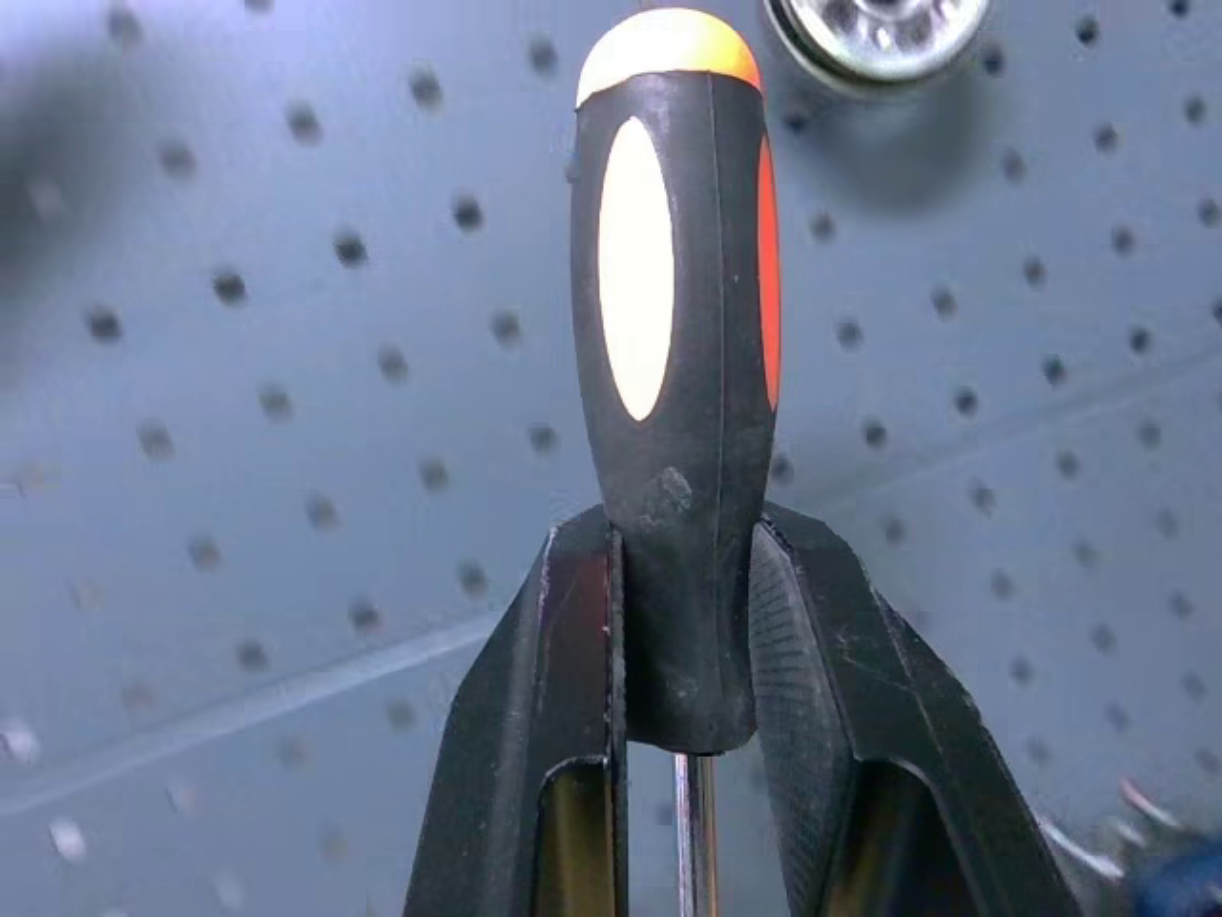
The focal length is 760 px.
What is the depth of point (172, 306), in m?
0.161
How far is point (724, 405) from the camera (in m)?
0.084
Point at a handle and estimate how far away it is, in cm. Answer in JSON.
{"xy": [676, 276], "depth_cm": 8.2}
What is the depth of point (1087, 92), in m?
0.186
